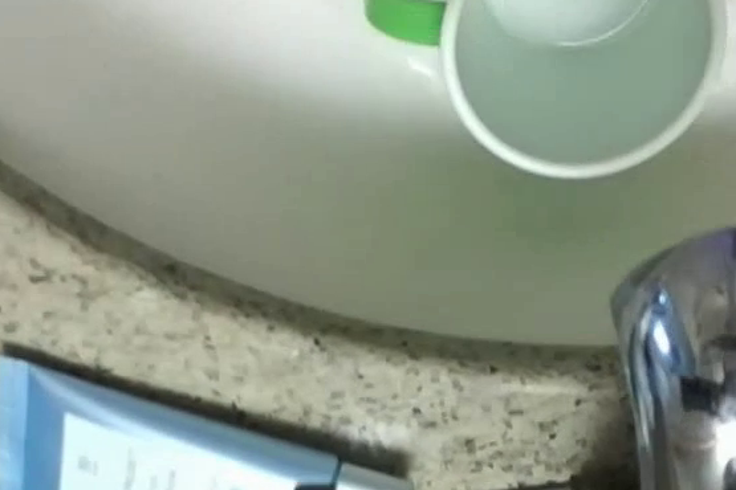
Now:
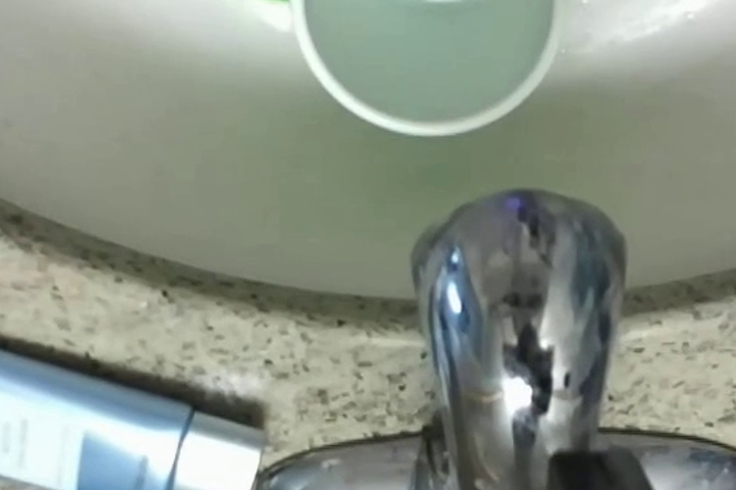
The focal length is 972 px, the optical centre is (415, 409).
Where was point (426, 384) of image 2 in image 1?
[578, 432]
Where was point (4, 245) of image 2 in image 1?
[160, 295]
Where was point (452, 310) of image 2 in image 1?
[661, 353]
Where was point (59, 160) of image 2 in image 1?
[206, 211]
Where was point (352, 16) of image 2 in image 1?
[498, 61]
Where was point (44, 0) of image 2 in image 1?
[186, 54]
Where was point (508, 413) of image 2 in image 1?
[720, 463]
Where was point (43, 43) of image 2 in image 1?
[186, 95]
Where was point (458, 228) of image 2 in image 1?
[664, 267]
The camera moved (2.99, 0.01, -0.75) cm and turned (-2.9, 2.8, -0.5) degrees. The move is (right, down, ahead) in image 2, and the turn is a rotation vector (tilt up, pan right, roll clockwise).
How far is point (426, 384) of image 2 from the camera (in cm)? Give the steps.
Match in image 1: (578, 432)
Lens distortion: small
Without the rotation = (578, 432) rotated by (2.9, -2.8, 0.5) degrees = (530, 384)
Shift in x = 530 - 426 = 104 px
Pixels from centre = 530 - 415 = 115 px
Depth = (focal length * move right - pixels from centre * move ahead) / shift = (972 * 2.99 - 115 * (-0.75)) / 104 = (2906.28 - (-86.25)) / 104 = 2992.53 / 104 = 28.8 cm
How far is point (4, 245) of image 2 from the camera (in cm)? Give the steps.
Match in image 1: (160, 295)
Lens distortion: small
Without the rotation = (160, 295) rotated by (2.9, -2.8, 0.5) degrees = (108, 240)
Shift in x = 108 - 4 = 104 px
Pixels from centre = 108 - 415 = -307 px
Depth = (focal length * move right - pixels from centre * move ahead) / shift = (972 * 2.99 - (-307) * (-0.75)) / 104 = (2906.28 - 230.25) / 104 = 2676.03 / 104 = 25.7 cm
